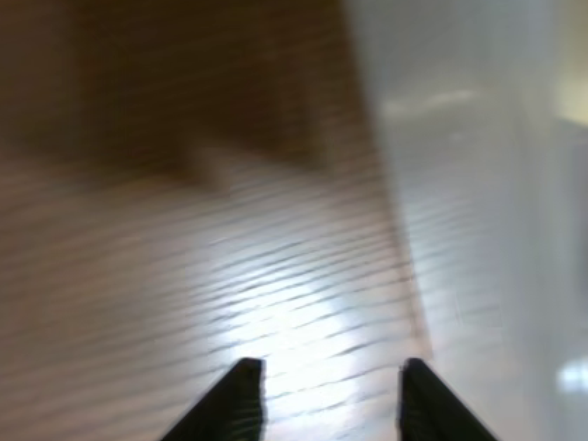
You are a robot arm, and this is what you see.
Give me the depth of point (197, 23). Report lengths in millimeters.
roughly 125 mm

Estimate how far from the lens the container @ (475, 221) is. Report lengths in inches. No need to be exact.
roughly 6 in

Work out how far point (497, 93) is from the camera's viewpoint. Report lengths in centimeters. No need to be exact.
roughly 14 cm

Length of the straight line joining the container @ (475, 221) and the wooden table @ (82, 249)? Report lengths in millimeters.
roughly 127 mm

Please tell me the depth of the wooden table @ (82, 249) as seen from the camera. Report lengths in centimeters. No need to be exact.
roughly 14 cm

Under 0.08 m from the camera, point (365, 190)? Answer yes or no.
no

